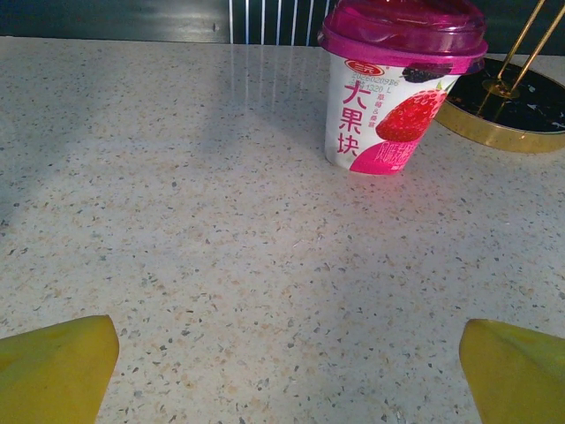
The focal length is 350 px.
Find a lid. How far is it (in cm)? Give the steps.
Pixel: (446, 28)
Endpoints: (322, 29), (485, 29)
Size in the image = 485 - 322 = 163 px
Actual size ~ 9.2 cm
Distance = focal length * actual size / size in the image = 350 * 9.2 / 163 = 19.8 cm
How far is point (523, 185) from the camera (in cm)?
27.2
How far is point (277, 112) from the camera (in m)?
0.317
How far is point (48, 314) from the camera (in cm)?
17.5
